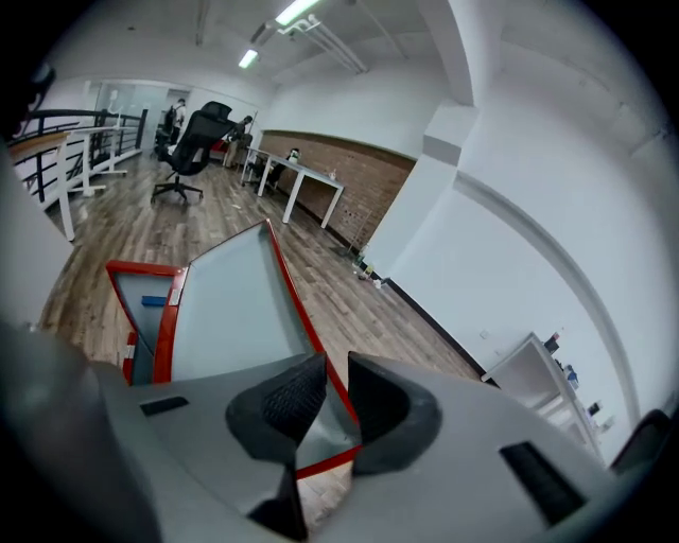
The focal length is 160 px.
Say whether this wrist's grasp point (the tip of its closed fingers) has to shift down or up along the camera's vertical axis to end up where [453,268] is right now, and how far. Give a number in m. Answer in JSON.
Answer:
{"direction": "up", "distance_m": 0.117}

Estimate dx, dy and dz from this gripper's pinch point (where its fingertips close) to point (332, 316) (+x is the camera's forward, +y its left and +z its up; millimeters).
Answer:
(996, 33, -239)

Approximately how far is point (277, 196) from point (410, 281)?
113.39 inches

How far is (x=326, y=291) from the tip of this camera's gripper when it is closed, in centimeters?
120.2

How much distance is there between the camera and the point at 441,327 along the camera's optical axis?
1.567 meters

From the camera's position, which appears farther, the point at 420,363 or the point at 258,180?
the point at 258,180

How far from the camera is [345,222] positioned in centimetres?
230.1

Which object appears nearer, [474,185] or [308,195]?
[474,185]

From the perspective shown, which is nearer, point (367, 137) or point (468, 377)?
point (468, 377)

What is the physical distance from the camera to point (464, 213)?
1321 millimetres

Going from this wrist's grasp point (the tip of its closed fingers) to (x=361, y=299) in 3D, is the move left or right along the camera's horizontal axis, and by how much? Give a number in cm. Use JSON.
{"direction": "right", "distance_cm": 21.6}

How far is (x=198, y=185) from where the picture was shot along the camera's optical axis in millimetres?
1816

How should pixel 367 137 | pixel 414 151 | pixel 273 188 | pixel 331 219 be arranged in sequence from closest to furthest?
pixel 414 151, pixel 367 137, pixel 331 219, pixel 273 188

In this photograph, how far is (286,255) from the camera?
1450mm

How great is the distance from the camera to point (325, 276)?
1468 millimetres

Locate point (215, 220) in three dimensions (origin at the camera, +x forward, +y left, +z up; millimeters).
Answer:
(1348, 1237, 557)

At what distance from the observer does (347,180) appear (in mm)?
2194

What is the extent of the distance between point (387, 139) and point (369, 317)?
6.908 feet

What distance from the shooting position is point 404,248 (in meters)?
1.618

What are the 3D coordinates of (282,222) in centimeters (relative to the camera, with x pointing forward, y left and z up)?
(202.1, 74.1, 70.6)

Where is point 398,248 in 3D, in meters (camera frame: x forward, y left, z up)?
(1.662, -0.650, 0.285)

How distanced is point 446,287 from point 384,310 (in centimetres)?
73.8

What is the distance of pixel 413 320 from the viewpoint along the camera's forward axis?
156.0 centimetres

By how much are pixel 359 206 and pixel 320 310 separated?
1.630 m

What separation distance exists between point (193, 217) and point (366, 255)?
6.280 feet

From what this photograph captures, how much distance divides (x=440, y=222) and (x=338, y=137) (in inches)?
78.84

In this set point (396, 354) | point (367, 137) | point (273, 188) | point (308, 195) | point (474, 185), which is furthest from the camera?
point (273, 188)
